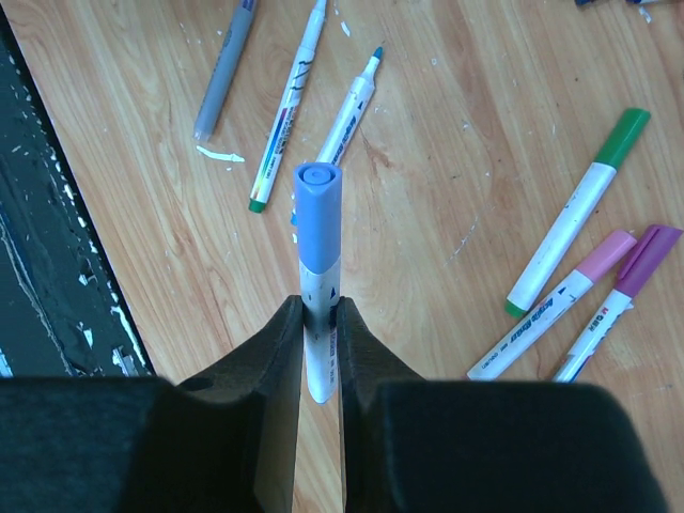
Depth order question: does pixel (666, 82) come after pixel (53, 269) going away from the camera? no
Depth order question: does the smooth white barrel @ (319, 283) come after pixel (410, 340) going away from the camera? no
Depth order question: does pixel (537, 444) come after pixel (573, 184) going away from the camera? no
Depth estimate for pixel (455, 319), please. [mm] 249mm
Any idea how far pixel (410, 340) is from the smooth white barrel @ (319, 283)? [mm] 150mm
How far are pixel (455, 319) and pixel (666, 82) from each other? [mm] 163mm
depth from camera for pixel (552, 340)
[mm] 239mm
Pixel (552, 340) is how far from pixel (537, 444)? [mm] 237mm
